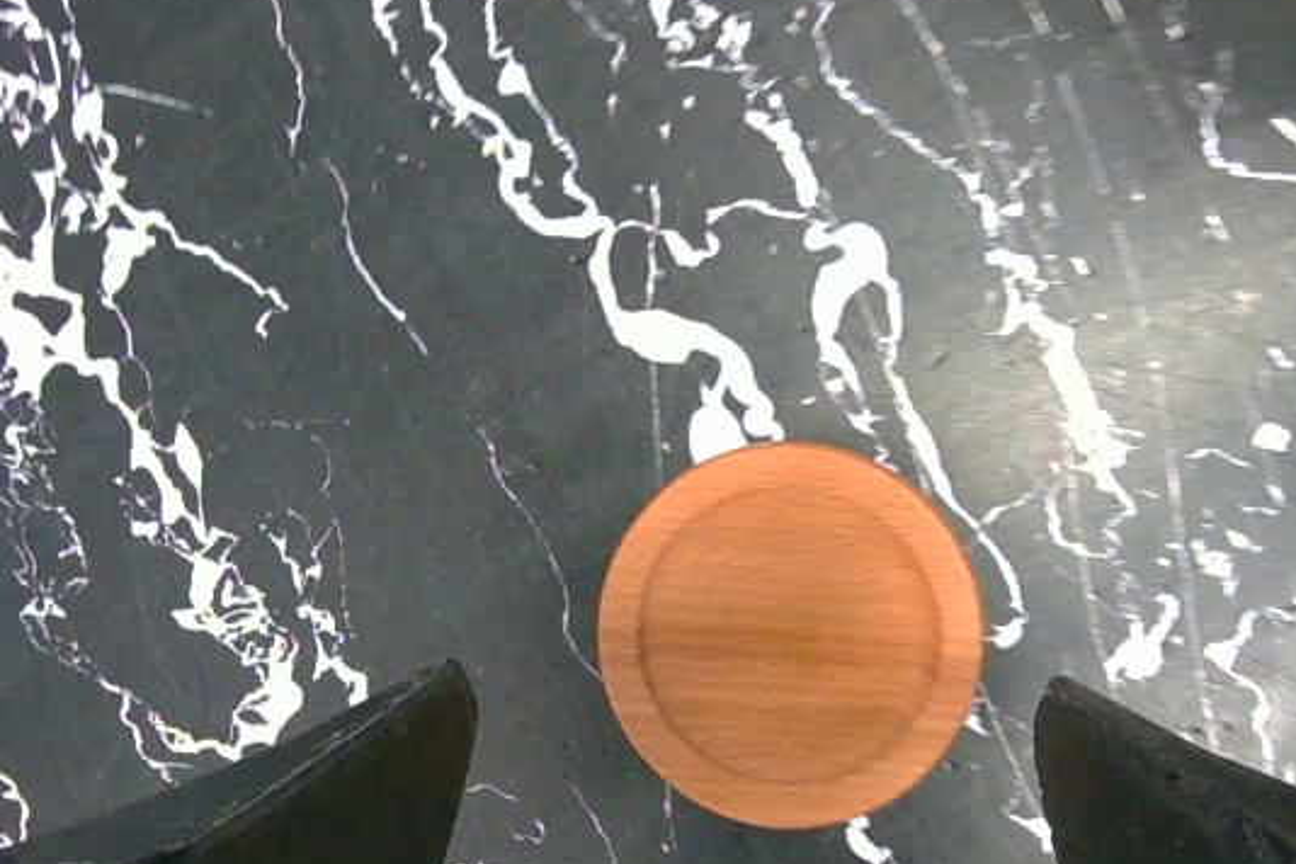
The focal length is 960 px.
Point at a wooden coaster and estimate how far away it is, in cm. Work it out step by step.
Position in the image: (789, 615)
Endpoints: (791, 442), (791, 826)
Apparent size = 826 − 442 = 384 px
Actual size ≈ 8.9 cm
Distance = focal length × actual size / apparent size = 960 × 8.9 / 384 = 22.2 cm
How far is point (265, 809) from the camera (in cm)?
8.9
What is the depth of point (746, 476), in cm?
21.8
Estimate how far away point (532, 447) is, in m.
0.231
